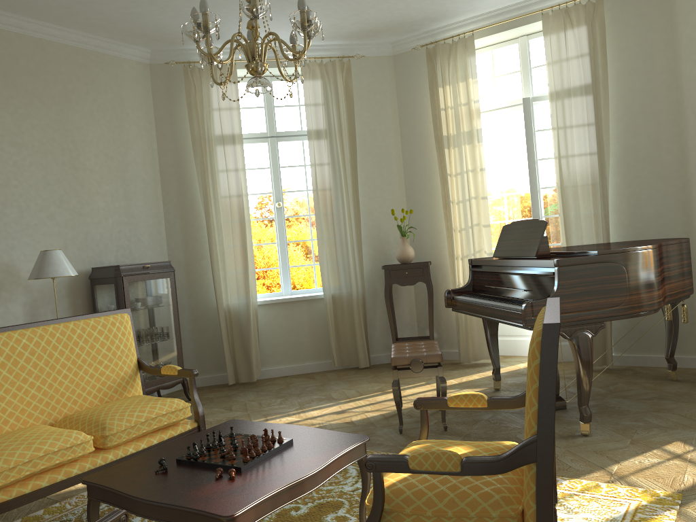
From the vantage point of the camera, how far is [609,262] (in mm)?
3852

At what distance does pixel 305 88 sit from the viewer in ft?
21.4

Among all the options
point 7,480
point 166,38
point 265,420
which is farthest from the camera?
point 166,38

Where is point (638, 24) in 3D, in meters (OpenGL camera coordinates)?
(2.63, 2.14, -5.45)

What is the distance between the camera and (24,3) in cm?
497

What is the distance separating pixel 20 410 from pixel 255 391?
300cm

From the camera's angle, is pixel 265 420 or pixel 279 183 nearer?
pixel 265 420

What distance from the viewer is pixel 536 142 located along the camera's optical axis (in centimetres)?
609

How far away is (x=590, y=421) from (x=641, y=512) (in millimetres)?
1115

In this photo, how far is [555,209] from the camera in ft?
19.9

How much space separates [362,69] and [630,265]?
13.2 feet

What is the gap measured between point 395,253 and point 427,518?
5136 mm

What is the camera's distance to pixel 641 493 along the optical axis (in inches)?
117

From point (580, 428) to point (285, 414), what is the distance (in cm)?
232

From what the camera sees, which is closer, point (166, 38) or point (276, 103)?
point (166, 38)

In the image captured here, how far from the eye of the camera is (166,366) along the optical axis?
3740 mm

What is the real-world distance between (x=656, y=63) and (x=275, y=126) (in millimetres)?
3928

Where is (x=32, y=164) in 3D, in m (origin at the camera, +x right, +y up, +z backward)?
(-2.79, 0.85, -5.32)

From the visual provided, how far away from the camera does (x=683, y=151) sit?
5.31 meters

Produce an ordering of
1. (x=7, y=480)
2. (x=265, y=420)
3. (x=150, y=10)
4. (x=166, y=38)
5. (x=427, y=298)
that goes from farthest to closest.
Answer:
1. (x=427, y=298)
2. (x=166, y=38)
3. (x=150, y=10)
4. (x=265, y=420)
5. (x=7, y=480)

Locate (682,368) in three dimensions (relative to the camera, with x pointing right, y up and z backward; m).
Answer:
(3.00, -0.96, -5.42)

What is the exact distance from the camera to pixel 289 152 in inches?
276

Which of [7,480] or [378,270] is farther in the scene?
[378,270]
